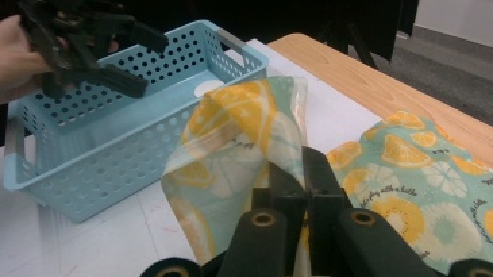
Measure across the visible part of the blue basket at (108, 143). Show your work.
Real size ≈ 29.1 cm
Edge pixels: (4, 182), (265, 57)
Size in pixels = √((265 - 4)² + (182 - 57)²) = 289 px
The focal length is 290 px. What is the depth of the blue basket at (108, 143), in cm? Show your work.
Depth = focal length · real size / size in pixels = 290 · 29.1 / 289 = 29.2 cm
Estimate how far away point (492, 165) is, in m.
0.315
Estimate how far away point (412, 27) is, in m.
1.650
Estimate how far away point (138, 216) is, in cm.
32.1
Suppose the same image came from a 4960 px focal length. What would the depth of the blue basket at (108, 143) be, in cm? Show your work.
Depth = focal length · real size / size in pixels = 4960 · 29.1 / 289 = 499.4 cm
